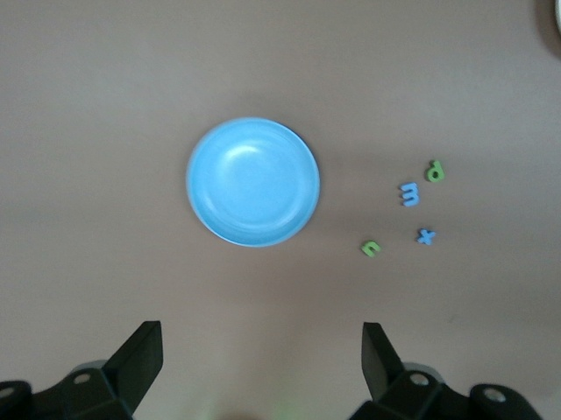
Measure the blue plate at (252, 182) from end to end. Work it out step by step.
Actual size ≈ 20.2 cm
Edge pixels: (186, 182), (319, 182)
Apparent size = 319 - 186 = 133 px
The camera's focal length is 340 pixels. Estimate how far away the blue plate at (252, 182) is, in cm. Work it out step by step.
Depth = focal length · actual size / apparent size = 340 · 20.2 / 133 = 51.6 cm
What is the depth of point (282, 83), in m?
0.508
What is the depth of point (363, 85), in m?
0.513
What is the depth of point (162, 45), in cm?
48.9
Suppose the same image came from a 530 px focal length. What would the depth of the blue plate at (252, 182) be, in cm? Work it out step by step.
Depth = focal length · actual size / apparent size = 530 · 20.2 / 133 = 80.5 cm
